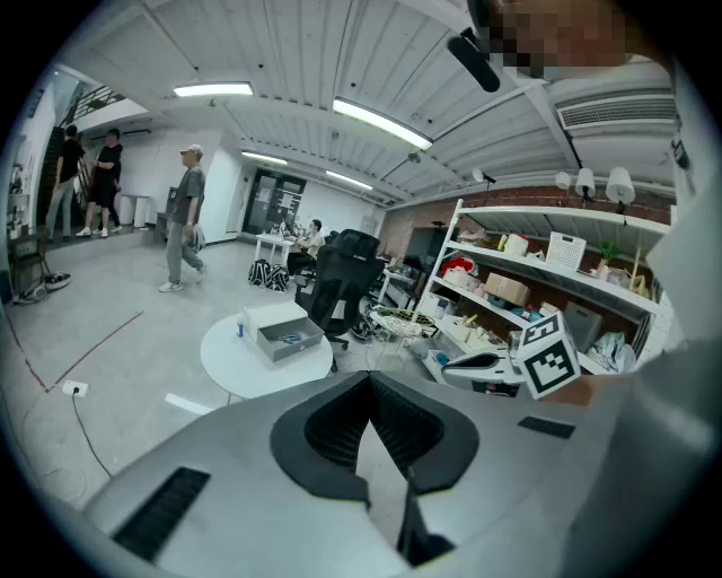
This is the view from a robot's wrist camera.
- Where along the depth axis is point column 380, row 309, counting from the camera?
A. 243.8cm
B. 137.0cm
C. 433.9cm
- A. 243.8cm
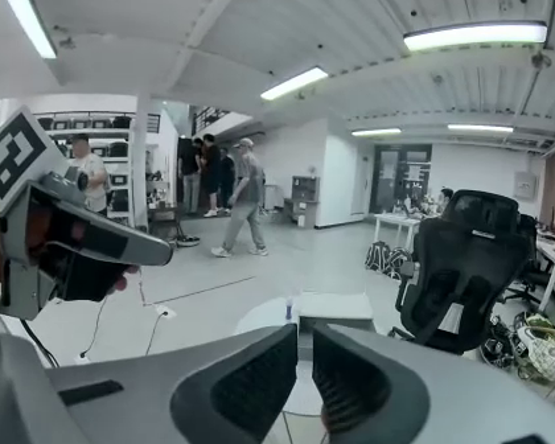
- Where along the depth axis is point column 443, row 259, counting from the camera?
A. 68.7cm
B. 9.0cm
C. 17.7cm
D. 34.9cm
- A. 68.7cm
